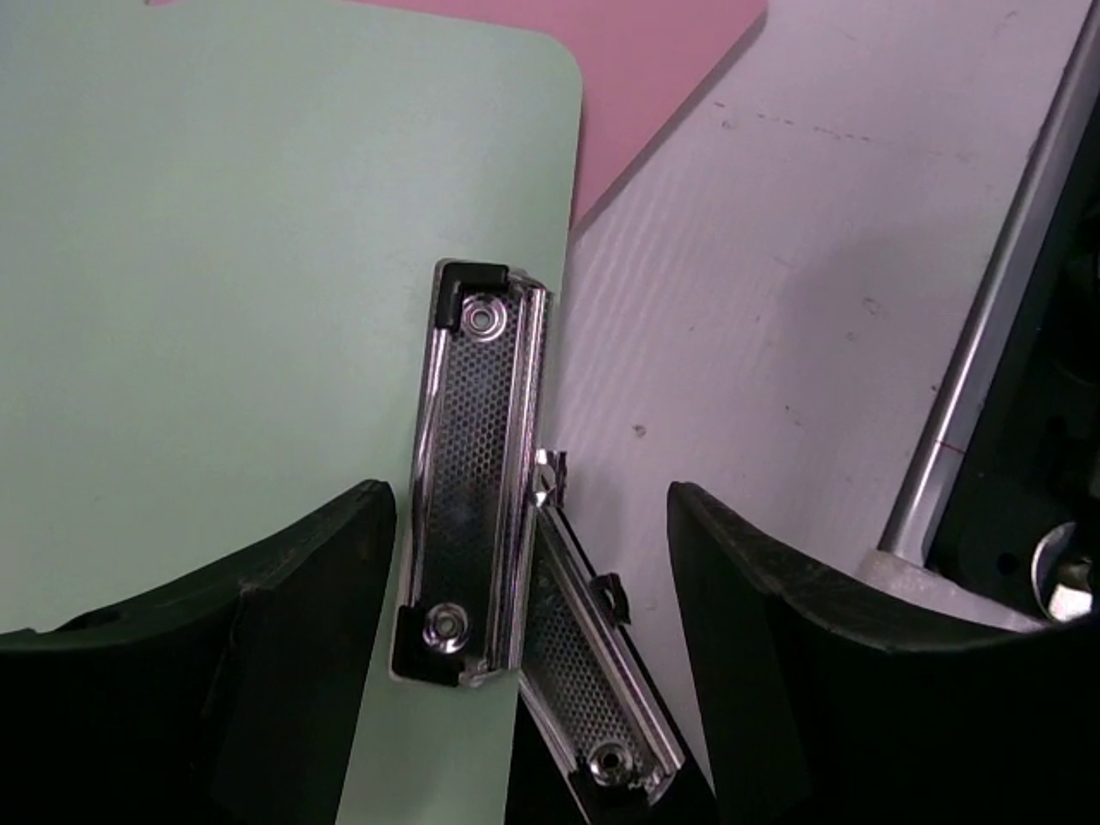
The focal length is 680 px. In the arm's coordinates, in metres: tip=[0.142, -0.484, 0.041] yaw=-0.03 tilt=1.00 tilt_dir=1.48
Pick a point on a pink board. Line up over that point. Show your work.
Pink board: pixel (643, 52)
Going straight down, the gripper lands at: (526, 495)
Offset right in the picture ≈ 0.032 m
Offset up in the picture ≈ 0.117 m
Picture right, in the arm's axes = (cos(yaw), sin(yaw)) = (cos(-0.03), sin(-0.03)) = (1.000, -0.030)
Picture up, in the arm's axes = (-sin(yaw), cos(yaw)) = (0.030, 1.000)
Move = offset right × picture right + offset up × picture up = 0.032 × (1.000, -0.030) + 0.117 × (0.030, 1.000) = (0.036, 0.116) m
Goal = tip + move = (0.142, -0.484) + (0.036, 0.116) = (0.178, -0.368) m
Distance to move = √(0.036² + 0.116²) = 0.121 m
Lined up before the move (within 0.02 m)? 0.121 ≥ 0.02, so no
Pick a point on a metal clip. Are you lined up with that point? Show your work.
Metal clip: pixel (468, 545)
Going straight down, the gripper lands at: (526, 495)
Offset right in the picture ≈ -0.014 m
Offset up in the picture ≈ -0.011 m
Picture right, in the arm's axes = (cos(yaw), sin(yaw)) = (cos(-0.03), sin(-0.03)) = (1.000, -0.030)
Picture up, in the arm's axes = (-sin(yaw), cos(yaw)) = (0.030, 1.000)
Move = offset right × picture right + offset up × picture up = -0.014 × (1.000, -0.030) + (-0.011) × (0.030, 1.000) = (-0.014, -0.011) m
Goal = tip + move = (0.142, -0.484) + (-0.014, -0.011) = (0.128, -0.495) m
Distance to move = √((-0.014)² + (-0.011)²) = 0.018 m
Lined up (within 0.02 m)? 0.018 < 0.02, so yes
